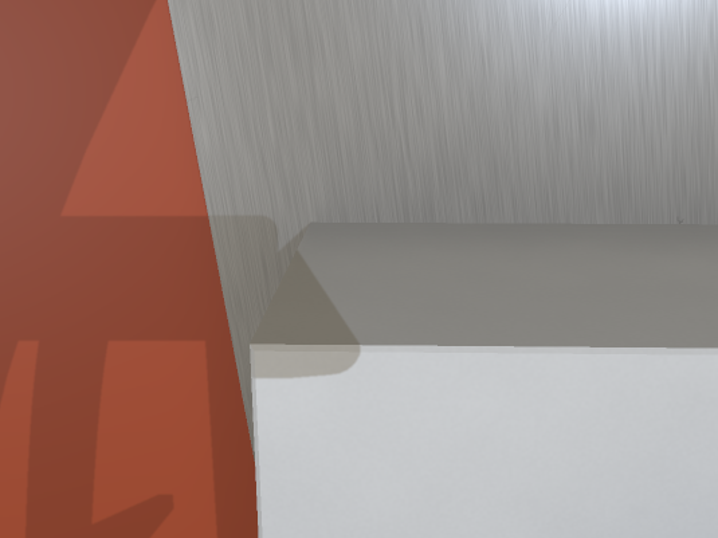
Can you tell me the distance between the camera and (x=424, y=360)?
13.0 cm

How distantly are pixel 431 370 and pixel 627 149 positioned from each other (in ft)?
0.334

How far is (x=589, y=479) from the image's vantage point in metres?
0.134

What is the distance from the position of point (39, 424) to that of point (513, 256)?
0.139 metres

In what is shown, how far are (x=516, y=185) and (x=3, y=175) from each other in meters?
0.128

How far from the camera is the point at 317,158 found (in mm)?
209

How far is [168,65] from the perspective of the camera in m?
0.207

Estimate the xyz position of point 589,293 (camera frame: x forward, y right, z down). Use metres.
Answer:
(0.155, 0.042, 0.004)

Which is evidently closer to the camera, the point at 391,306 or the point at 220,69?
the point at 391,306

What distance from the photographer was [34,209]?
0.719 feet

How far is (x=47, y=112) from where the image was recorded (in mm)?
212

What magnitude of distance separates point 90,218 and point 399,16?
0.301ft

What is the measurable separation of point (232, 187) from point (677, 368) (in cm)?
12.1

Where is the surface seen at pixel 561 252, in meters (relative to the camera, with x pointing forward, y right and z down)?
(0.182, 0.043, -0.003)

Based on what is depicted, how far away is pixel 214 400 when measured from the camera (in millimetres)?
231

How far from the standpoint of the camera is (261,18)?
7.92 inches

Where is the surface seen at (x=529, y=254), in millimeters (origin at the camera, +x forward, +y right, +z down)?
(182, 36, -3)

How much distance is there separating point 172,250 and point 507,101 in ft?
0.301

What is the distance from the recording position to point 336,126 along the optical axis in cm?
20.7
